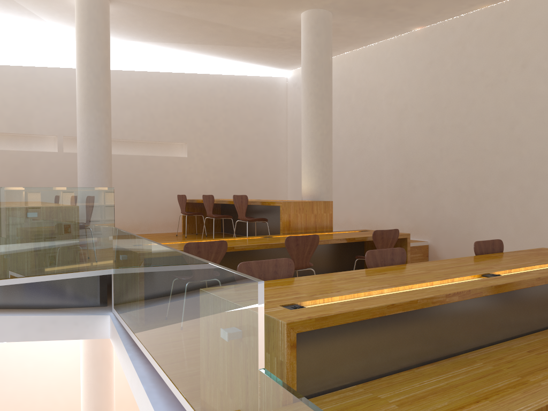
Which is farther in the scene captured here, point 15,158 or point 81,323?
point 15,158

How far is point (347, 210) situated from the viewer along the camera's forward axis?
838cm

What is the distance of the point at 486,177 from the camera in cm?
610

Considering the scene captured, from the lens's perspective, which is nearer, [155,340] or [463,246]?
[155,340]

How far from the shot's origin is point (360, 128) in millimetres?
8058

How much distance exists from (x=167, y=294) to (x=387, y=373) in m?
1.34

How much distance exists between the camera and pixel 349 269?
19.8 feet

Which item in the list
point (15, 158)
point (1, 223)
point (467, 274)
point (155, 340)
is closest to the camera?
point (467, 274)

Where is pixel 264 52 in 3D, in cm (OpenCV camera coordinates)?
(-17, -271, 838)

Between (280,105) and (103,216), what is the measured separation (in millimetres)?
6061

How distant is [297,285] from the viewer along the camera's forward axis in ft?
8.13

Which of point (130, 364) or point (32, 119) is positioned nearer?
point (130, 364)

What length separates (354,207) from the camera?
27.0 feet

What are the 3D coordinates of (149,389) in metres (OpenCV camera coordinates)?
(-0.83, 1.23, 3.16)

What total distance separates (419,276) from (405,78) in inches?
204

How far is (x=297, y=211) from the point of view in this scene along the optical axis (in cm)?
566

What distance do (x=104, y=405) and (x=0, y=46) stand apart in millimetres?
5511

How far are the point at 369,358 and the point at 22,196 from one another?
10.9ft

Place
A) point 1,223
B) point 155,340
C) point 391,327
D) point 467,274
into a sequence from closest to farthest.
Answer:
point 391,327 → point 467,274 → point 155,340 → point 1,223

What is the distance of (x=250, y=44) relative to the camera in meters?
7.94

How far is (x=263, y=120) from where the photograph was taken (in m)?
9.62

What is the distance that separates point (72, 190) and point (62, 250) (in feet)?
1.80

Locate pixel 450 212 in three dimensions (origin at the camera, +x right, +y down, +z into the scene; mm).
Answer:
(2442, 100, 6572)
